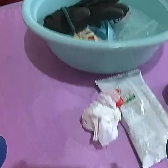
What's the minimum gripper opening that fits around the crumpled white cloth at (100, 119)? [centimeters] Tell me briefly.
The crumpled white cloth at (100, 119) has a width of 4.0 centimeters.

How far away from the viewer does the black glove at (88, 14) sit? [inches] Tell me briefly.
Measured from the camera, the black glove at (88, 14) is 10.7 inches away.

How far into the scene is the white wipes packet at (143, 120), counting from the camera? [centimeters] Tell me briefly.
Along the camera's viewing axis, the white wipes packet at (143, 120) is 21.4 centimeters out.

